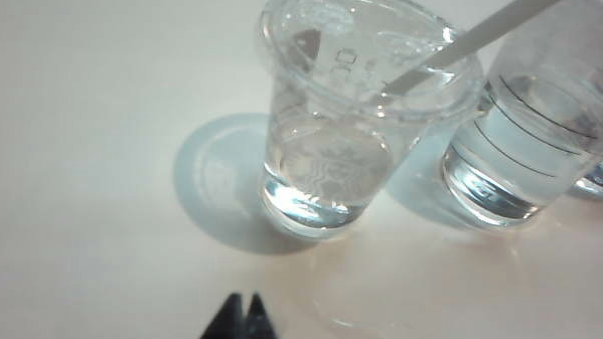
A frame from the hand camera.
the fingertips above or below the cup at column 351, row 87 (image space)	below
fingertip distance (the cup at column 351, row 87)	13.0 cm
